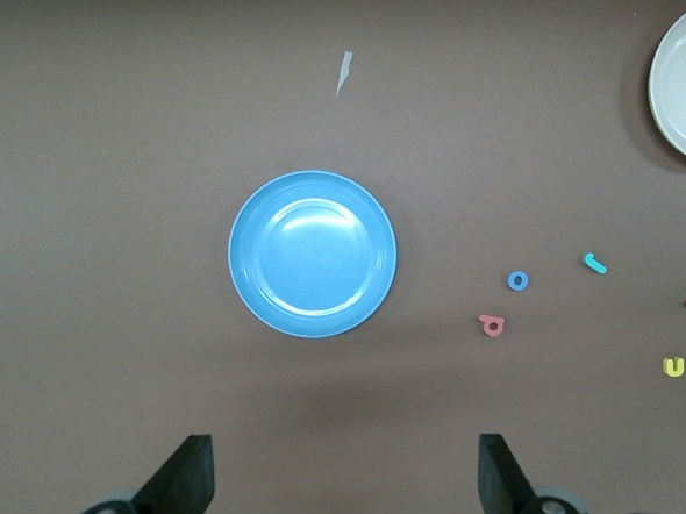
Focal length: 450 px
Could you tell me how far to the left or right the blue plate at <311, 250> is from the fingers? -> Around 6.9 centimeters to the left.
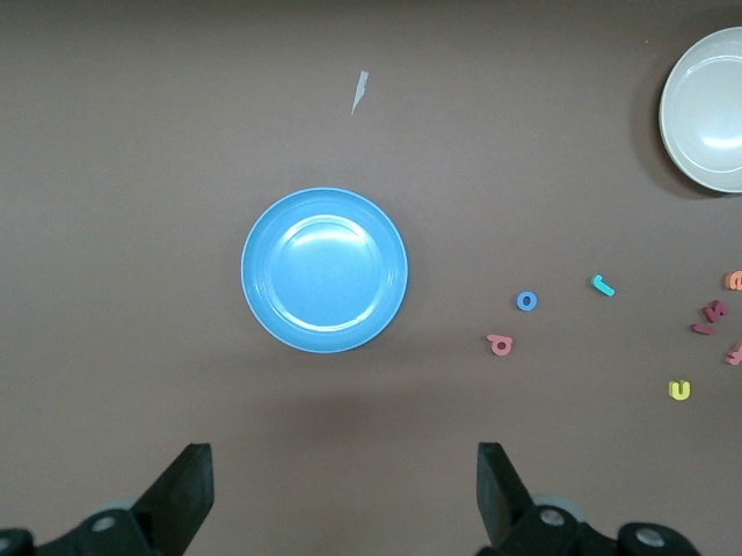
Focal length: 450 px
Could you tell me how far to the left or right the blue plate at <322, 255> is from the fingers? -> Around 5.4 centimeters to the left.
